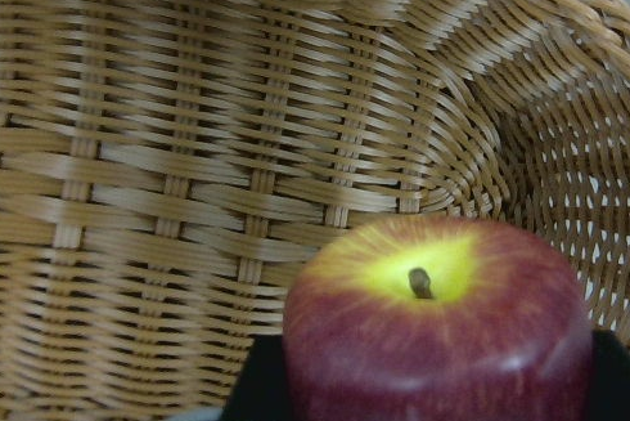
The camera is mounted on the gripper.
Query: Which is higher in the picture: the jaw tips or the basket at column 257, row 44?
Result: the basket at column 257, row 44
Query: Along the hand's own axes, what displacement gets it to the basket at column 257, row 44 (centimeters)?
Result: 6.2 to the left, then 8.8 up, then 7.5 forward
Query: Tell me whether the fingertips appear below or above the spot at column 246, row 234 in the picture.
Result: below
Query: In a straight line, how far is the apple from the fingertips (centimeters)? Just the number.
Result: 4.2
